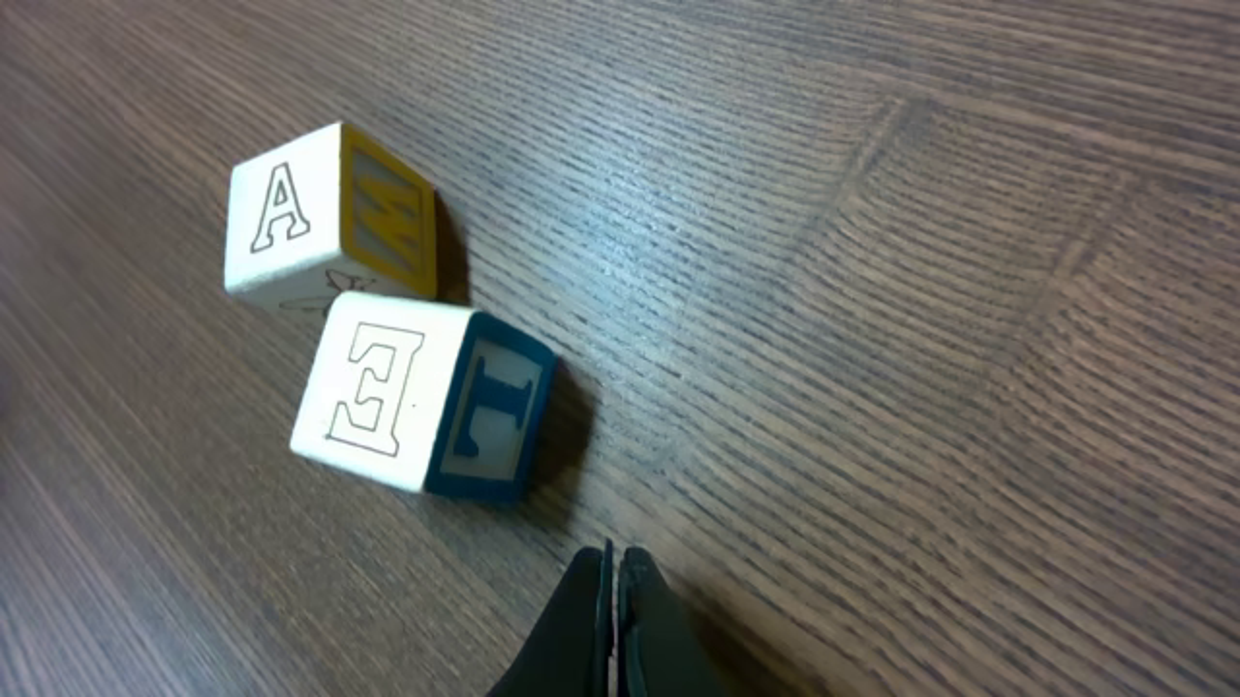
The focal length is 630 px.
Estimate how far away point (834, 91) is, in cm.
11.8
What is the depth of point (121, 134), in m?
0.211
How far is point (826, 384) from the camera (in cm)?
10.6
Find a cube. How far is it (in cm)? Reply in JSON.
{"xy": [423, 399], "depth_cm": 9.9}
